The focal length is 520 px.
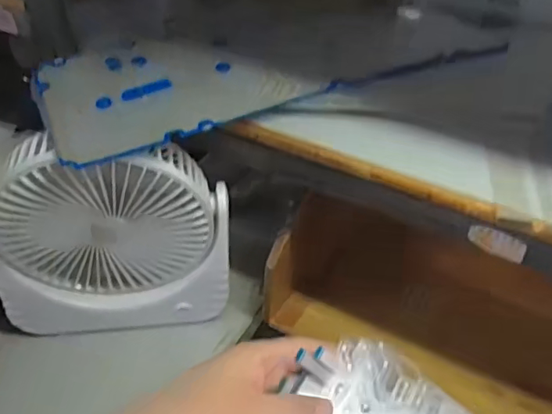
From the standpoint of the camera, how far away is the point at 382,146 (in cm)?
36.4

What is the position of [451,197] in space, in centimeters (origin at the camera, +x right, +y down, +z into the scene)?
(11.1, -0.6, 33.3)

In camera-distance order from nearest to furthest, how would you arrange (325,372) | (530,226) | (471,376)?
(530,226)
(325,372)
(471,376)

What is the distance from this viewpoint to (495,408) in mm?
428

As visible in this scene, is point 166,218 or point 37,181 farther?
point 166,218

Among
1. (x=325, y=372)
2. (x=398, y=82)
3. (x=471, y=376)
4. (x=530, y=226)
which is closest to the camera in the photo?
(x=530, y=226)

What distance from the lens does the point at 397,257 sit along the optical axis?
514mm

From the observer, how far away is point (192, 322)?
488mm

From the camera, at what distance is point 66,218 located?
1.279 feet

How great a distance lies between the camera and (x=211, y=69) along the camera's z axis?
0.41 m

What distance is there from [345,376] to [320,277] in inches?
6.42

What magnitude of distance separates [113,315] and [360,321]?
0.754ft

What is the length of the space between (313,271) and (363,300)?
0.06 m

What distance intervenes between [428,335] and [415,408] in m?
0.14

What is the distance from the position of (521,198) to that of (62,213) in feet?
1.04

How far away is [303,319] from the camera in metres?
0.49

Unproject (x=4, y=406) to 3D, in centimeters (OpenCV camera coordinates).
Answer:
(-23.2, 17.1, 44.8)

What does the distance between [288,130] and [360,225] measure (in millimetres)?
178

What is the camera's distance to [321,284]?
0.51 metres

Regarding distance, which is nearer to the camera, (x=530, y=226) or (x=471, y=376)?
(x=530, y=226)

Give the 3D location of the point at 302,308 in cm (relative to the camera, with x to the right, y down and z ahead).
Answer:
(2.5, 9.6, 49.5)

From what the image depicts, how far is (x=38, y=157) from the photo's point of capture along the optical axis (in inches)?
14.25
